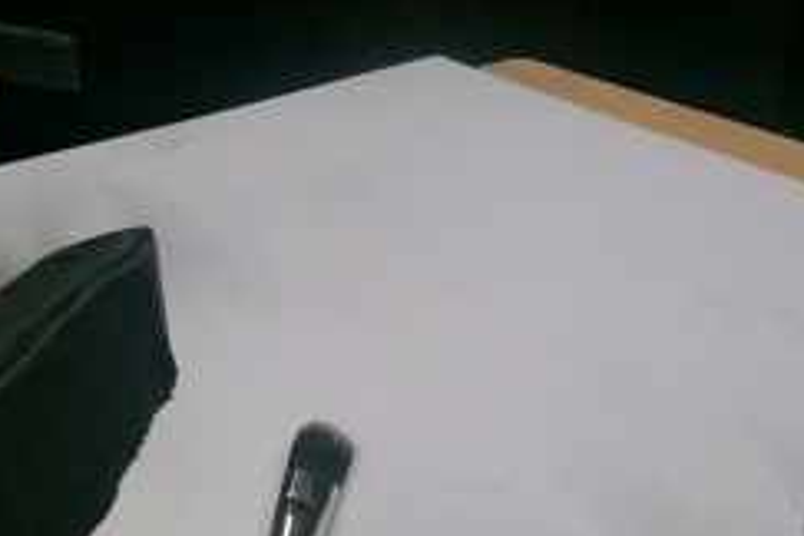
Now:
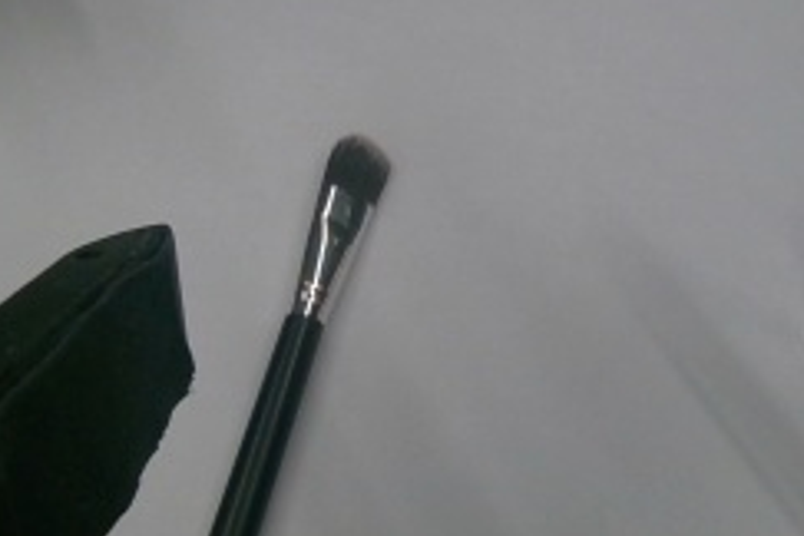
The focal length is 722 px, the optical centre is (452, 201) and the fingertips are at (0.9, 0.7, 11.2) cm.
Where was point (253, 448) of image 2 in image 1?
out of view
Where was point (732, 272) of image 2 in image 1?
[707, 488]
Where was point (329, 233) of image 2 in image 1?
[294, 513]
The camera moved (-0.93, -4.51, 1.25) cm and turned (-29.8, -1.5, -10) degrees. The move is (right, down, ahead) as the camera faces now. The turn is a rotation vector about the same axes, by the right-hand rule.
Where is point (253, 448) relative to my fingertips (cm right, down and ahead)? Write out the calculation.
Match in image 1: out of view, so can't triangulate
Depth ≈ 18.9 cm
Right of the camera = (x − centre x) × depth ÷ focal length = (253 − 452) × 18.9 ÷ 722 = -5.2 cm
Down from the camera = (y − centre y) × depth ÷ focal length = (448 − 201) × 18.9 ÷ 722 = 6.5 cm
Offset = (right, down, depth) − fingertips = (-5.2, 6.5, 18.9) − (0.9, 0.7, 11.2) = (-6.1, 5.8, 7.7) cm
Is that point where the fingertips would close? no
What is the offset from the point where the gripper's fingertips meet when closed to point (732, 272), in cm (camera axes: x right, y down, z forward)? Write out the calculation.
Match in image 1: (707, 488)
Lens distortion: small
With the camera's turn undone = (707, 488) rotated by (29.8, 1.5, 10) degrees = (690, 139)
Shift in y = 139 − 272 = -133 px
Pixels from centre = 139 − 201 = -62 px
Depth = (focal length × move down − pixels from centre × move ahead) ÷ shift = (722 × (-4.51) − (-62) × 1.25) ÷ (-133) = (-3256.22 − (-77.5)) ÷ (-133) = -3178.72 ÷ (-133) = 23.9 cm
Right of the camera = (x − centre x) × depth ÷ focal length = (732 − 452) × 23.9 ÷ 722 = 9.3 cm
Down from the camera = (y − centre y) × depth ÷ focal length = (272 − 201) × 23.9 ÷ 722 = 2.4 cm
Offset = (right, down, depth) − fingertips = (9.3, 2.4, 23.9) − (0.9, 0.7, 11.2) = (8.4, 1.7, 12.7) cm
Is that point where the fingertips would close? no
